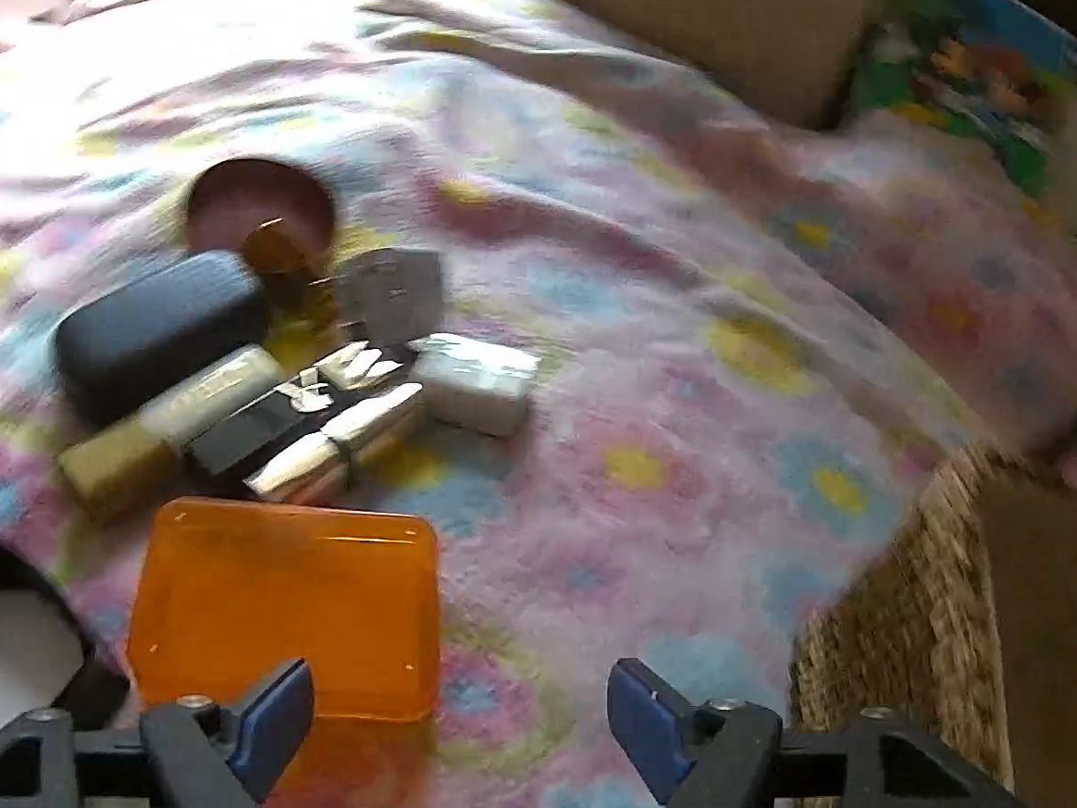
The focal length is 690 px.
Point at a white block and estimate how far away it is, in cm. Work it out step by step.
Pixel: (477, 381)
Edge pixels: (412, 370), (531, 399)
Span in the image = √((531 − 412)² + (399 − 370)²) = 122 px
True span ≈ 4.5 cm
Distance = focal length × true span / span in the image = 690 × 4.5 / 122 = 25.5 cm
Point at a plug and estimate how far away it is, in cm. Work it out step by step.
Pixel: (394, 289)
Edge pixels: (334, 297), (445, 297)
Span in the image = 445 − 334 = 111 px
True span ≈ 4.4 cm
Distance = focal length × true span / span in the image = 690 × 4.4 / 111 = 27.4 cm
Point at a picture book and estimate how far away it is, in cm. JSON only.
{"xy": [977, 85], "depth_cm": 51.0}
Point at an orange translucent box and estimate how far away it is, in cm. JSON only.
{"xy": [283, 613], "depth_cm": 18.5}
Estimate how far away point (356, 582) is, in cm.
19.2
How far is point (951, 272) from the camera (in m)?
0.418
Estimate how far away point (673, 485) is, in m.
0.256
